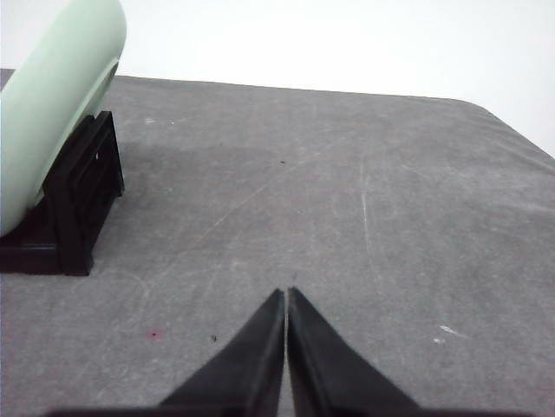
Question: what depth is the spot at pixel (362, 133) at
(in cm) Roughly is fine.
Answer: It's 55 centimetres away.

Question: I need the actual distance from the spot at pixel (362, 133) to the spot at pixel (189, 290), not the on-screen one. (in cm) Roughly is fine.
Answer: roughly 36 centimetres

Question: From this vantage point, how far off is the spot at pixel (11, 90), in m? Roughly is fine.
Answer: Maybe 0.19 metres.

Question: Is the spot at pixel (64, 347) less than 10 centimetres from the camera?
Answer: no

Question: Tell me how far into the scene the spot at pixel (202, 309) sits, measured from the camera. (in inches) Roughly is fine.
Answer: It's 10 inches away.

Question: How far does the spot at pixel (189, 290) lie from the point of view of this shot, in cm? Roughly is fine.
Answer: Roughly 28 centimetres.

